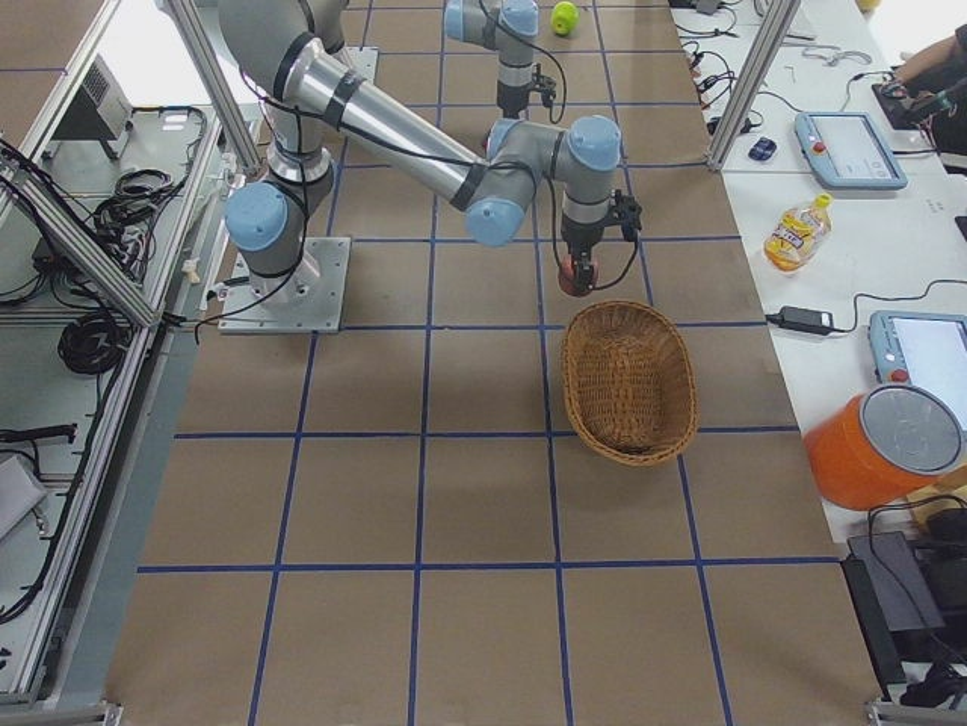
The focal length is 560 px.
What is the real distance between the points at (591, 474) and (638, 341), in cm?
29.9
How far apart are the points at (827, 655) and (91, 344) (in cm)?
224.5
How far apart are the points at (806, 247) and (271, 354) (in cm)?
121.7
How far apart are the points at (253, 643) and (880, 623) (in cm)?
100.0
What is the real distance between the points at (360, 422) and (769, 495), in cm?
76.3
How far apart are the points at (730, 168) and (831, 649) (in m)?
1.160
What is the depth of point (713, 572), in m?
0.933
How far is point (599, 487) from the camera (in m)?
1.008
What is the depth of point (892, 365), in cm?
117.1
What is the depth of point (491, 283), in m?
1.239
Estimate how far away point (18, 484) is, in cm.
161.2
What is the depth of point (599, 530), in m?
0.972
